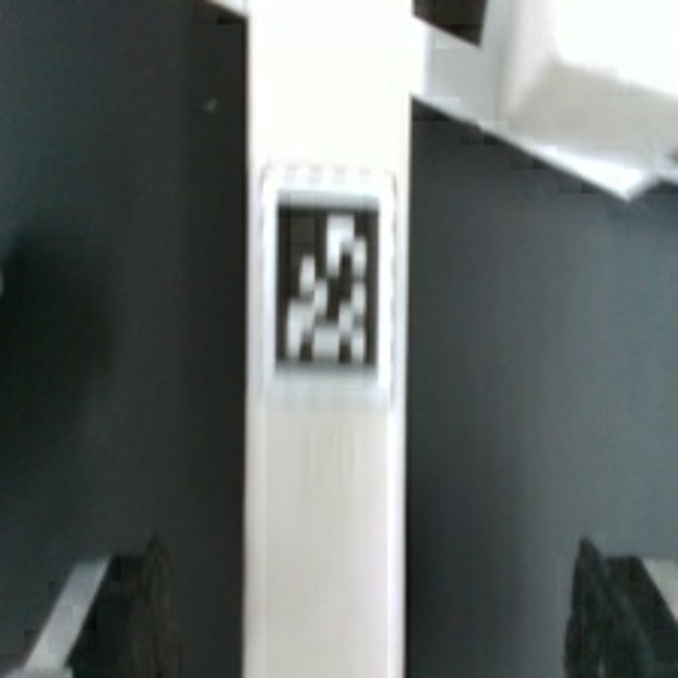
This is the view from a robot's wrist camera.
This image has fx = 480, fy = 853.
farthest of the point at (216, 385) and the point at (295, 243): point at (216, 385)
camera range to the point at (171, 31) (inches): 4.6
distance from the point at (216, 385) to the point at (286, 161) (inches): 1.7
